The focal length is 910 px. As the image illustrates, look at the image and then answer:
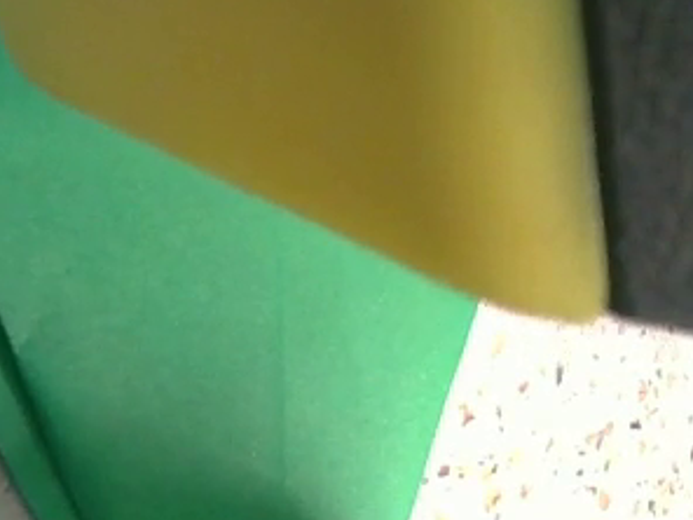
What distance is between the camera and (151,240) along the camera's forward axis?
0.077 m

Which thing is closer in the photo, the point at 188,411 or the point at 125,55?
the point at 125,55

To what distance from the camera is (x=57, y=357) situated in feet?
0.237

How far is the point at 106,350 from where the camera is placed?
0.075 metres

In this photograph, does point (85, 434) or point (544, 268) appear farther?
point (85, 434)

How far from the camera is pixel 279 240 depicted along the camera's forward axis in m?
0.086

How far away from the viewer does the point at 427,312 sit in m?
0.100

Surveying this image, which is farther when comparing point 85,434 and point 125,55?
point 85,434

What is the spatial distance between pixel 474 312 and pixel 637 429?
4.7 centimetres

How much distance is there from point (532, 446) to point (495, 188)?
0.297ft

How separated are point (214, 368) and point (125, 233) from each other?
1.5cm

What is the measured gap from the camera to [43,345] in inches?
2.81

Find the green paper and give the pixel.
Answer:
(228, 422)

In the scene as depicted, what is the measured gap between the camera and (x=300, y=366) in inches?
3.49

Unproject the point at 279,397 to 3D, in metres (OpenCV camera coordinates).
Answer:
(-0.006, 0.013, 0.087)

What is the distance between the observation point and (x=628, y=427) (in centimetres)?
13.4

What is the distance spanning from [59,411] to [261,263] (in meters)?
0.022

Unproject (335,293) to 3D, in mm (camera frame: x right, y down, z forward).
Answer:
(-1, 3, 91)
